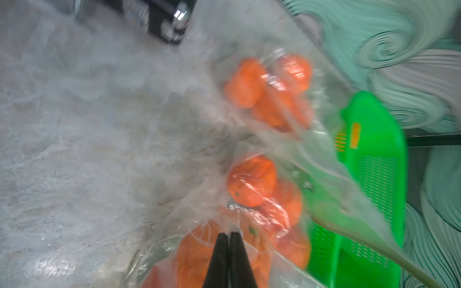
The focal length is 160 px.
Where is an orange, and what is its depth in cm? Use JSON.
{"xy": [252, 179], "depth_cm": 21.7}
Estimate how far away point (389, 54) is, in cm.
41.3
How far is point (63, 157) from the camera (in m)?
0.175
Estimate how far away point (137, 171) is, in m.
0.207
